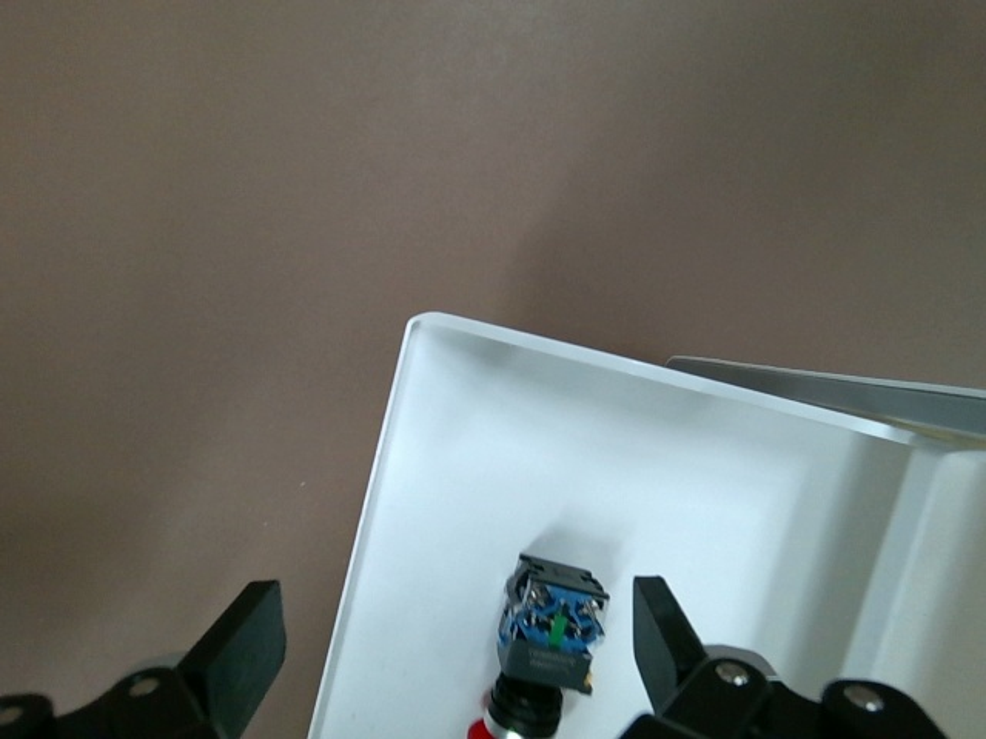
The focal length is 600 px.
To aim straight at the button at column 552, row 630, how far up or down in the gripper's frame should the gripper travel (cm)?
4.4 centimeters down
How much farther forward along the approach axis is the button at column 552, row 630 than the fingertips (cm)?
about 5.5 centimeters
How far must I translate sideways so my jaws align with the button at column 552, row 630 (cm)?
3.2 centimeters right
